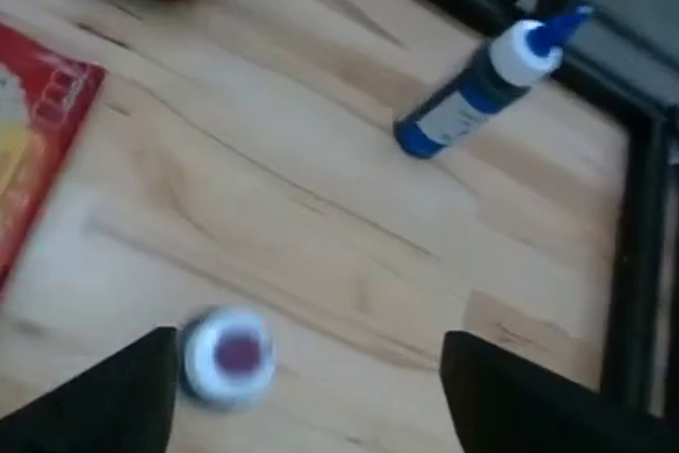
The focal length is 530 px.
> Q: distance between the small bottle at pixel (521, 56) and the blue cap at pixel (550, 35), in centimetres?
1.4 cm
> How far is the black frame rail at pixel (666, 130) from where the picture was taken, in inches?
15.6 in
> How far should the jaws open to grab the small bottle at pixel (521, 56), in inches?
1.2 in
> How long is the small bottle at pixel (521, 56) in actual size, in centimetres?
11.8 cm
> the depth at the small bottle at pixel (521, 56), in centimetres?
24.8 cm
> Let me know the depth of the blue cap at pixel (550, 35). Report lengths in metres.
0.240 m
